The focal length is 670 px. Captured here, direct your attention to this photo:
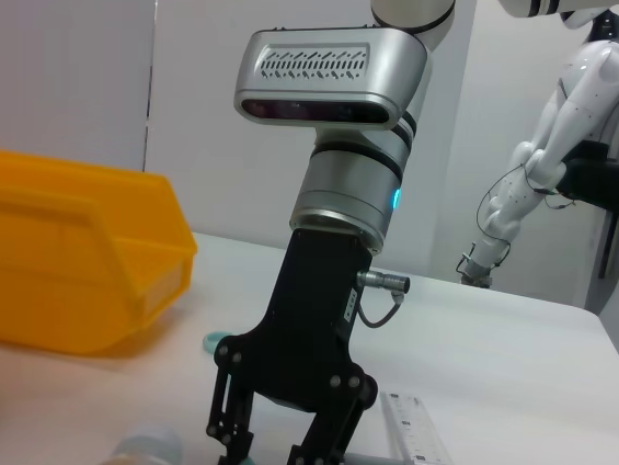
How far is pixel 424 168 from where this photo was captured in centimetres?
85.1

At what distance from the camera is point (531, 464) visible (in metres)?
0.436

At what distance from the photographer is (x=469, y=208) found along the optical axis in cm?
252.1

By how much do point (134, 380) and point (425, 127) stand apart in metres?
0.512

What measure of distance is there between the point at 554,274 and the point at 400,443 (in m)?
2.335

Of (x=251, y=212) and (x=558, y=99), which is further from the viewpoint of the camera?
(x=558, y=99)

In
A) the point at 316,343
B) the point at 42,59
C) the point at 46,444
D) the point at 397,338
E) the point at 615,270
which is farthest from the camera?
the point at 615,270

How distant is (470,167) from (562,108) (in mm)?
667

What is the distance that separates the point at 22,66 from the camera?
0.890m

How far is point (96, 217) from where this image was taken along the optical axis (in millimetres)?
457

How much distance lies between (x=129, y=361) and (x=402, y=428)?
0.680 ft

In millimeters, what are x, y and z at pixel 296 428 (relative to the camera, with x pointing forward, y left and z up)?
(438, 9, -128)

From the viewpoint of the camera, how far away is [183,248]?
595mm

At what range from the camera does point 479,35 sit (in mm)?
2402

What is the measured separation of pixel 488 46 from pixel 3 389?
7.455 ft

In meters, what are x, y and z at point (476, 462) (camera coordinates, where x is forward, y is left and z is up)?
(0.428, -0.105, -0.145)

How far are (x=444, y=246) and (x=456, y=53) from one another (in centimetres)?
180.5

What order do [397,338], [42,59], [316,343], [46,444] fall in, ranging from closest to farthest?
[316,343] < [46,444] < [397,338] < [42,59]

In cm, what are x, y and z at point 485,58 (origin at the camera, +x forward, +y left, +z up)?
(241.4, -63.5, 62.7)

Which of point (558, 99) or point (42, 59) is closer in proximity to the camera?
point (42, 59)

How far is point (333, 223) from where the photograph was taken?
362 mm

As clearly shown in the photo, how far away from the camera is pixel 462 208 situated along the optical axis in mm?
2527

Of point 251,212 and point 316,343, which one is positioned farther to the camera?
point 251,212
